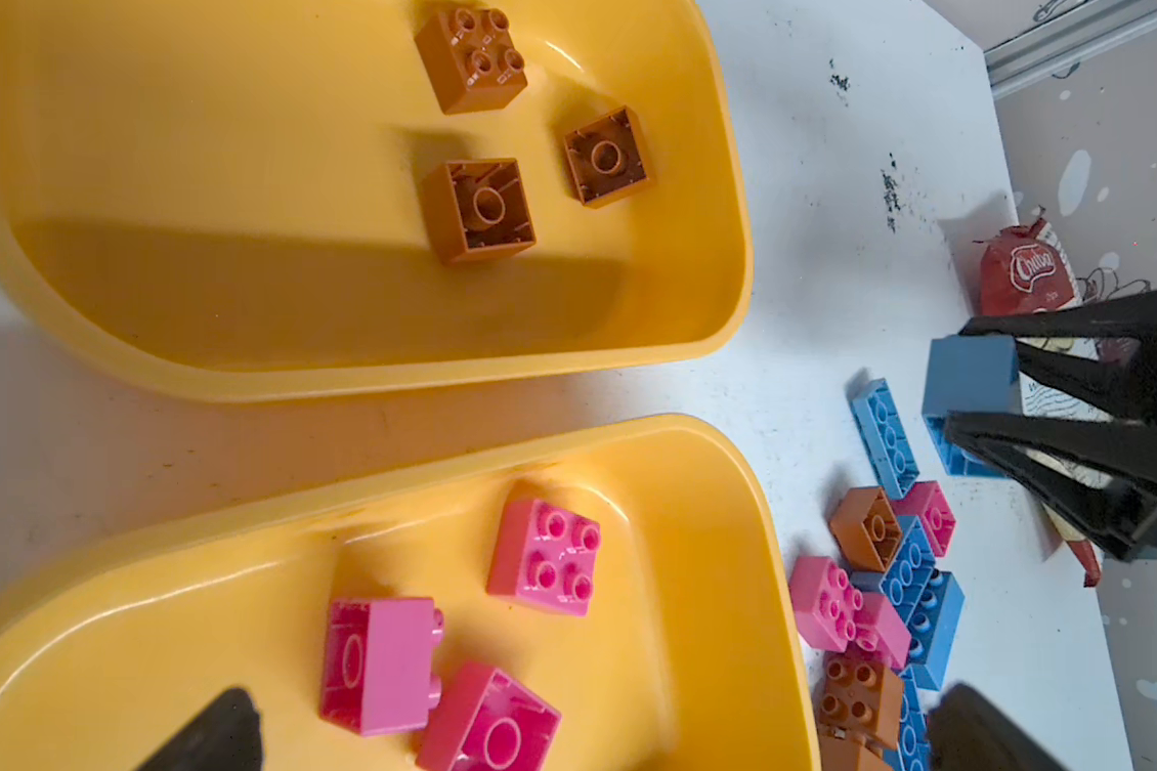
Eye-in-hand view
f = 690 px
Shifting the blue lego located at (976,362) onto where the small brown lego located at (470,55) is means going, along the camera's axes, 0.207 m left, 0.111 m up and 0.026 m back.
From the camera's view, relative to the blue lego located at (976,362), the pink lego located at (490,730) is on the left.
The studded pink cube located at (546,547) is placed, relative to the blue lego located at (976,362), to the left in this shot.
